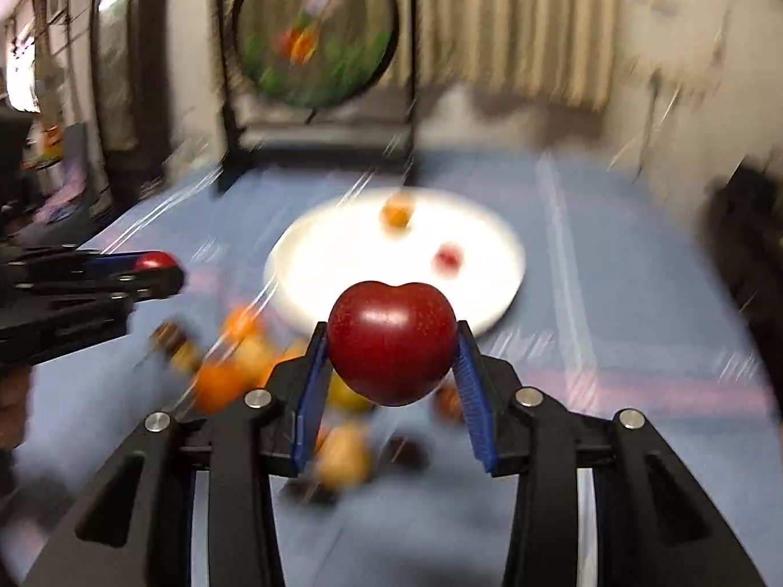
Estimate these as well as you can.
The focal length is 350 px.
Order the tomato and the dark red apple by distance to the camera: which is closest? The dark red apple
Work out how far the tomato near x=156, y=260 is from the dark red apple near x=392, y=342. 7.1 in
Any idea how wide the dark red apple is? 1.5 in
